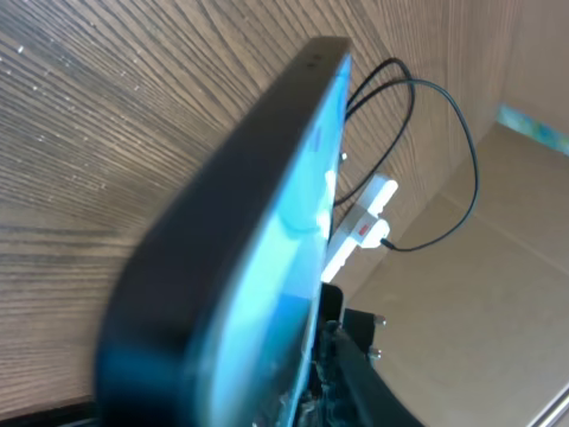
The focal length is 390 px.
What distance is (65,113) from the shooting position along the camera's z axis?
0.21 metres

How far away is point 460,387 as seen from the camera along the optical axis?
33.40 inches

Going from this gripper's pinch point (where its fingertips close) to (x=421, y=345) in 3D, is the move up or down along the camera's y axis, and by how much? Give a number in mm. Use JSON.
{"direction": "down", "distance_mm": 269}

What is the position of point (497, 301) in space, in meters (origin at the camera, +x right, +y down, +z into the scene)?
(0.464, 0.193, 0.867)

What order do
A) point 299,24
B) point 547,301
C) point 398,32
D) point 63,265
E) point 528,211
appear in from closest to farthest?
point 63,265 < point 299,24 < point 398,32 < point 547,301 < point 528,211

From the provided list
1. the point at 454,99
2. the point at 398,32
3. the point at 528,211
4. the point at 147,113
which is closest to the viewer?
the point at 147,113

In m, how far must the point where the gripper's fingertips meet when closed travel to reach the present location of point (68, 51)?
0.18

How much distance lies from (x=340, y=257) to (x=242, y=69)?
0.42 meters

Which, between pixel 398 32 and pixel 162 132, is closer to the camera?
pixel 162 132

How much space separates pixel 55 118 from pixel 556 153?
3.321ft

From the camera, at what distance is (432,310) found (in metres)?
0.91

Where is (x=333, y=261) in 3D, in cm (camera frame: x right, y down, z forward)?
(7.8, 7.7, 62.7)

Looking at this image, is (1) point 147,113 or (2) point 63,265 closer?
(1) point 147,113

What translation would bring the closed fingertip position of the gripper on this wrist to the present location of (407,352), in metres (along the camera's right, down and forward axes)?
(0.290, 0.289, 0.813)

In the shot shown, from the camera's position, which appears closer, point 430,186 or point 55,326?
point 55,326

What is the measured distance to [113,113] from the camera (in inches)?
8.92

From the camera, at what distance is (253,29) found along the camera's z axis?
26.6 cm

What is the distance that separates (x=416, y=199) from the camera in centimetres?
86.6

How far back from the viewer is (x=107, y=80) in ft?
0.70

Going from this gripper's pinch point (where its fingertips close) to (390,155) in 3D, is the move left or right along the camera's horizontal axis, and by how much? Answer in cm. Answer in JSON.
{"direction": "right", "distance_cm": 16.7}

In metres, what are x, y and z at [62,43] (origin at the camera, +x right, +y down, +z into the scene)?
(-0.111, -0.085, 0.184)

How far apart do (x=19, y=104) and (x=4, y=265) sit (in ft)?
0.35

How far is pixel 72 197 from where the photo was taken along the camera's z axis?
0.786 feet

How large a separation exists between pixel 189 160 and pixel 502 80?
722 mm

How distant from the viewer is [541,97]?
77.1cm

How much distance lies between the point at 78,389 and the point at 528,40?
819 mm

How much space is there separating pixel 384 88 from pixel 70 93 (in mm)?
349
